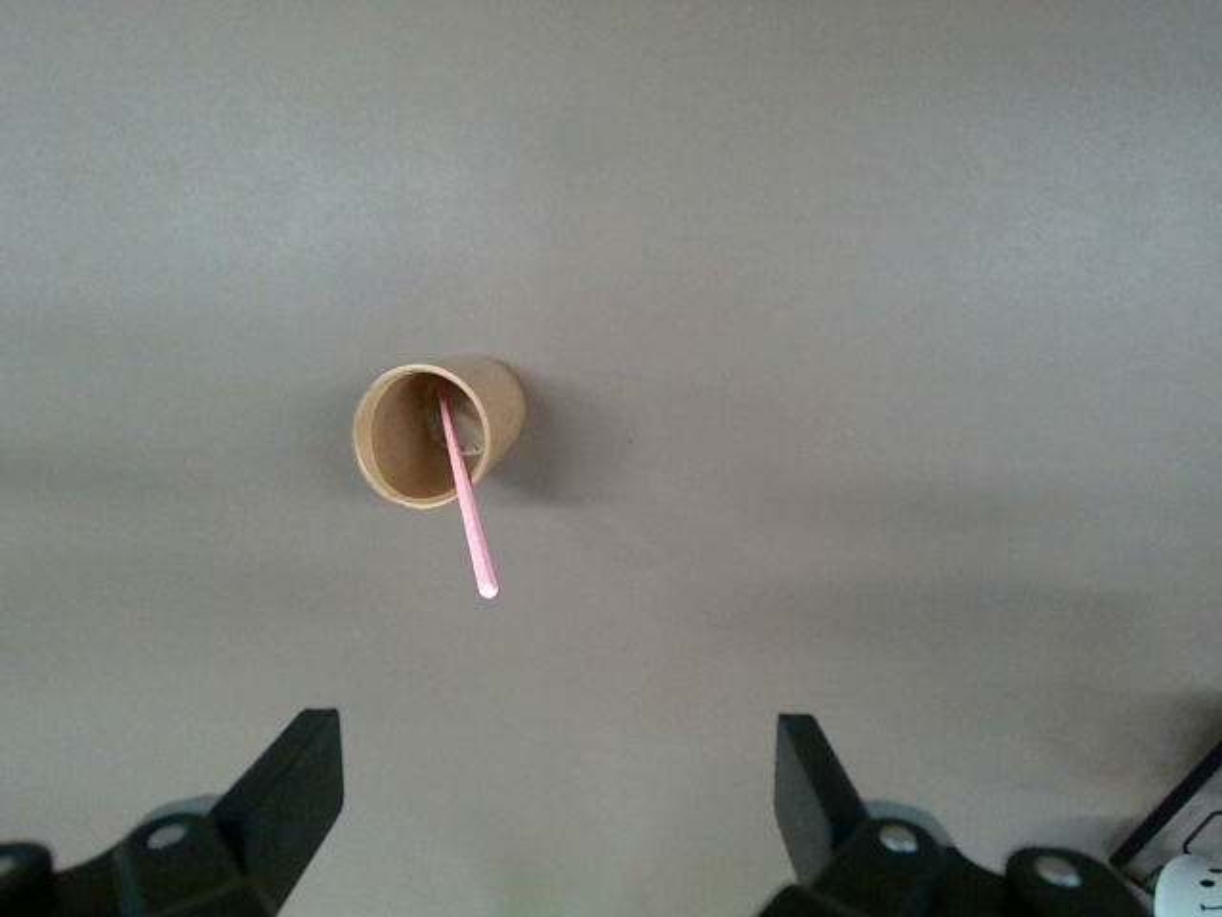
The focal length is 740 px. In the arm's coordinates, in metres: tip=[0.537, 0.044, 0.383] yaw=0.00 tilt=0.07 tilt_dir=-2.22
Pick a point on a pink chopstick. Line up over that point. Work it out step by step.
Pink chopstick: at (485, 577)
Going straight down, the gripper lands at: (617, 453)
Error right in the image ≈ -0.061 m
Error up in the image ≈ -0.034 m
Image right, in the arm's axes = (cos(yaw), sin(yaw)) = (cos(0.00), sin(0.00)) = (1.000, 0.000)
Image up, in the arm's axes = (-sin(yaw), cos(yaw)) = (0.000, 1.000)
Move = error right × image right + error up × image up = -0.061 × (1.000, 0.000) + (-0.034) × (0.000, 1.000) = (-0.061, -0.034) m
New position = tip + move = (0.537, 0.044) + (-0.061, -0.034) = (0.476, 0.010) m
Distance to move = √((-0.061)² + (-0.034)²) = 0.070 m
Lined up already (within 0.02 m)? 0.070 ≥ 0.02, so no
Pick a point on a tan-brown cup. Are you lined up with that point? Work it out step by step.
Tan-brown cup: at (396, 428)
Going straight down, the gripper lands at: (617, 453)
Error right in the image ≈ -0.137 m
Error up in the image ≈ 0.029 m
Image right, in the arm's axes = (cos(yaw), sin(yaw)) = (cos(0.00), sin(0.00)) = (1.000, 0.000)
Image up, in the arm's axes = (-sin(yaw), cos(yaw)) = (0.000, 1.000)
Move = error right × image right + error up × image up = -0.137 × (1.000, 0.000) + 0.029 × (0.000, 1.000) = (-0.137, 0.029) m
New position = tip + move = (0.537, 0.044) + (-0.137, 0.029) = (0.400, 0.073) m
Distance to move = √((-0.137)² + 0.029²) = 0.140 m
Lined up (within 0.02 m)? 0.140 ≥ 0.02, so no
